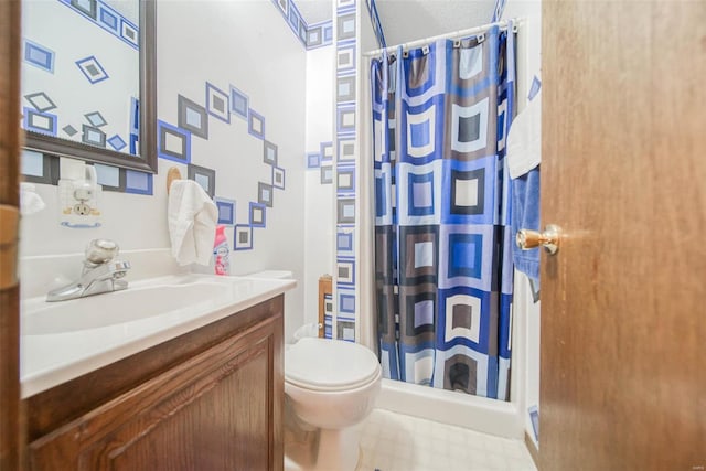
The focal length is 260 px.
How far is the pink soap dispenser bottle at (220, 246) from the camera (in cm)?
105.8
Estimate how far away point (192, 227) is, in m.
0.867
